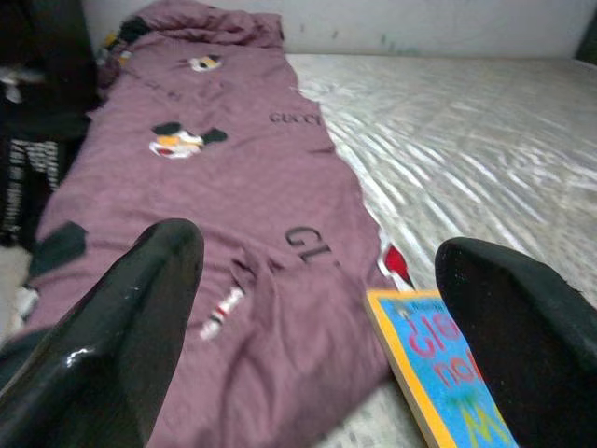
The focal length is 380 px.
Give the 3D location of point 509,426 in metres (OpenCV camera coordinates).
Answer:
(0.041, 0.039, 0.073)

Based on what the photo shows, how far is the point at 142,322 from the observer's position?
0.064m

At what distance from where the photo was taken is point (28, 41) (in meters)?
0.847

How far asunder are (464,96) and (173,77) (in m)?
0.764

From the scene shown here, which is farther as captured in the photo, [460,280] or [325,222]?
[325,222]

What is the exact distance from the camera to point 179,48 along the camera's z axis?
3.582ft

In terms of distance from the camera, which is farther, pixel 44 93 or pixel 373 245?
pixel 44 93

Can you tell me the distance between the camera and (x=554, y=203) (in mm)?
596

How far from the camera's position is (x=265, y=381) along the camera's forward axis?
0.835ft

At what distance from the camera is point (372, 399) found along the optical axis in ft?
1.020

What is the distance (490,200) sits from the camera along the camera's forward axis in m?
0.591

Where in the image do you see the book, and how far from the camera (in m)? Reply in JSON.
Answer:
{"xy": [438, 372], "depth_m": 0.304}

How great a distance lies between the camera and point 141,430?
2.67 inches

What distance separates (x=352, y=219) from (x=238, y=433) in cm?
29.8

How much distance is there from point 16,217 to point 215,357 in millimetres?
950

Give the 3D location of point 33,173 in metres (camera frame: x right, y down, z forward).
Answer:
(-0.645, -0.123, 0.906)

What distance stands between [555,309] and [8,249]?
4.027ft
